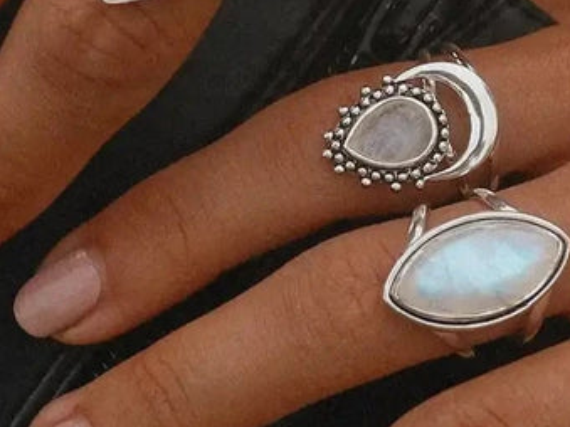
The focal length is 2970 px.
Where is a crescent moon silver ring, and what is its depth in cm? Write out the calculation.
Position in the image: (419, 130)
Edge pixels: (325, 148), (496, 113)
Apparent span = sqrt((496 - 325)^2 + (148 - 113)^2) = 175 px
Real span: about 2.2 cm
Depth = focal length * real span / apparent span = 2970 * 2.2 / 175 = 37.3 cm
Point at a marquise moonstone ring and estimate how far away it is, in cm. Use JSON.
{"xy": [478, 273], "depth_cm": 36.6}
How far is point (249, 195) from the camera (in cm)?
37.7
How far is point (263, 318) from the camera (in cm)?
37.1
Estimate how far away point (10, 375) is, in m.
0.385
